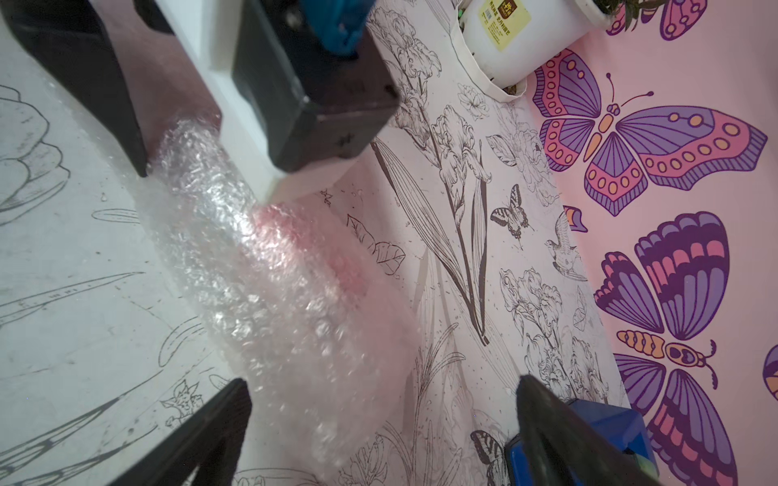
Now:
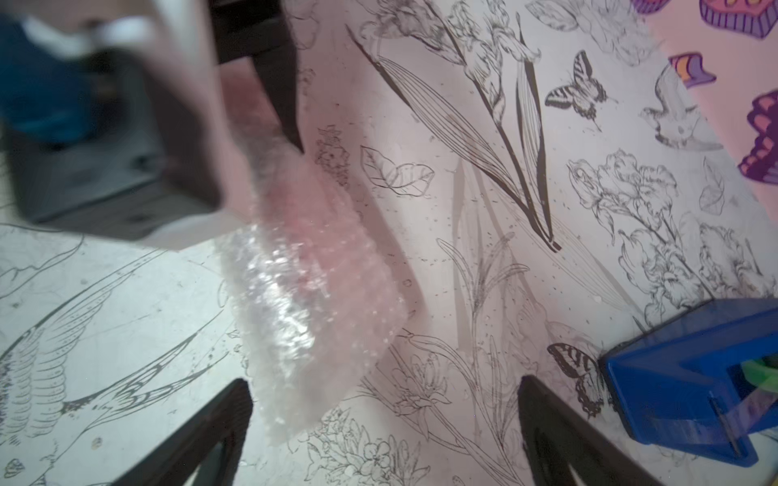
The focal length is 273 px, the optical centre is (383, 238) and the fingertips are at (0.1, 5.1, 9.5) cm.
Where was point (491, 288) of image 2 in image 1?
[435, 373]
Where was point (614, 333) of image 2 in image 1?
[517, 423]
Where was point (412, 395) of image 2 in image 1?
[354, 483]
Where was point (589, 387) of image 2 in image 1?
[496, 473]
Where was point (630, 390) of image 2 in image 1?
[526, 478]
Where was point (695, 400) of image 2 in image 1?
out of view
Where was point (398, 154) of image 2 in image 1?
[378, 231]
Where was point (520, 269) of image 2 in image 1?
[459, 358]
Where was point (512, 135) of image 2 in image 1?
[466, 237]
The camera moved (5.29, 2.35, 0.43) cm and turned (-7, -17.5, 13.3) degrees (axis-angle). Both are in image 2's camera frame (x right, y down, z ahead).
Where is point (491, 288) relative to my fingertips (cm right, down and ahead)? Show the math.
Match in image 1: (435, 373)
Lens distortion: small
Corrected for the turn = (435, 373) rotated by (7, 17.5, -13.3) degrees = (554, 322)
Shift in x = 554 − 491 = 63 px
Pixels from centre = 554 − 383 = 171 px
Depth = (focal length × move right − pixels from centre × move ahead) / shift = (273 × 5.29 − 171 × 0.43) / 63 = (1444.17 − 73.53) / 63 = 1370.64 / 63 = 21.8 cm
Right of the camera ≈ 8.6 cm
Down from the camera ≈ 3.7 cm
Offset = (right, down, depth) − fingertips = (8.6, 3.7, 21.8) − (0.1, 5.1, 9.5) = (8.5, -1.4, 12.3) cm
If I closed now, would that point be between the fingertips? no
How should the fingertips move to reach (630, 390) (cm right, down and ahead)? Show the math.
Match in image 1: (526, 478)
Lens distortion: small
Corrected for the turn = (526, 478) rotated by (7, 17.5, -13.3) degrees = (696, 425)
Shift in x = 696 − 630 = 66 px
Pixels from centre = 696 − 383 = 313 px
Depth = (focal length × move right − pixels from centre × move ahead) / shift = (273 × 5.29 − 313 × 0.43) / 66 = (1444.17 − 134.59) / 66 = 1309.58 / 66 = 19.8 cm
Right of the camera ≈ 18.0 cm
Down from the camera ≈ 10.3 cm
Offset = (right, down, depth) − fingertips = (18.0, 10.3, 19.8) − (0.1, 5.1, 9.5) = (17.9, 5.2, 10.3) cm
If I closed now, would that point be between the fingertips? no
